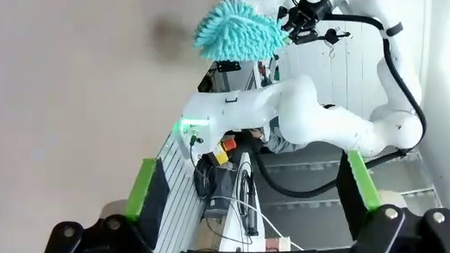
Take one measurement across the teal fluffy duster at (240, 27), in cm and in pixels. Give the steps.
Real size ≈ 10.9 cm
Endpoints: (240, 1), (240, 60)
Apparent size = 60 - 1 = 59 px
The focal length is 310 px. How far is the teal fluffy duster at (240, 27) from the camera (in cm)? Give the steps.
Depth = focal length · real size / apparent size = 310 · 10.9 / 59 = 57.3 cm
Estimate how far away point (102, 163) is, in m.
0.333
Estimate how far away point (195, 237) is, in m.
0.897
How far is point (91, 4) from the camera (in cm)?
33.2
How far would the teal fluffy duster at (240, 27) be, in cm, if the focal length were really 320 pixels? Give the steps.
Depth = focal length · real size / apparent size = 320 · 10.9 / 59 = 59.1 cm
